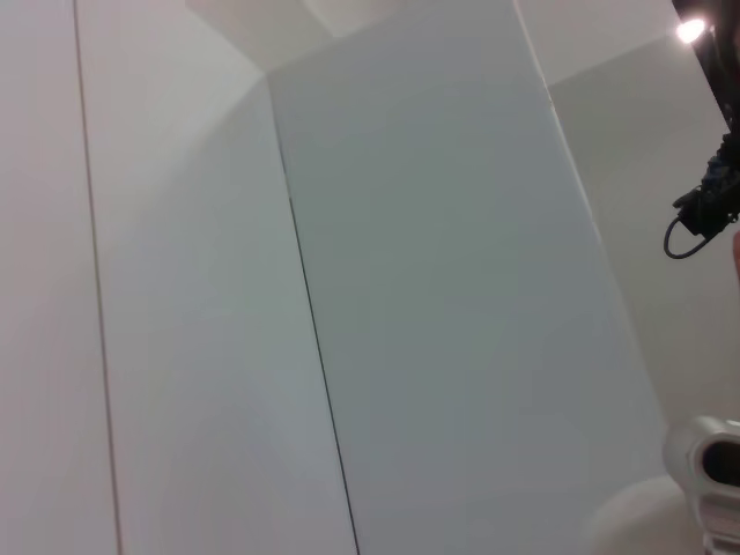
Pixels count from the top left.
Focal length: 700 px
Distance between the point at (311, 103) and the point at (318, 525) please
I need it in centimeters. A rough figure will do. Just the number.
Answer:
56
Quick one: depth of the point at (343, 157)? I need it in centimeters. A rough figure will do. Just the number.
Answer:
96
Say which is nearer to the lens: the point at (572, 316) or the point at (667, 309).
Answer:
point at (572, 316)
